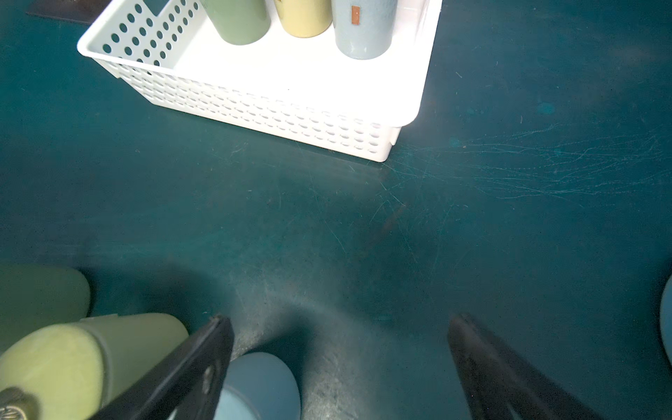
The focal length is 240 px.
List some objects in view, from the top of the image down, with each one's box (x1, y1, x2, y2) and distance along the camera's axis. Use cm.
1. white plastic basket: [77, 0, 442, 162]; 31.4 cm
2. green cup: [201, 0, 271, 45]; 30.8 cm
3. blue cup: [331, 0, 398, 59]; 27.5 cm
4. yellow cup: [0, 313, 188, 420]; 13.7 cm

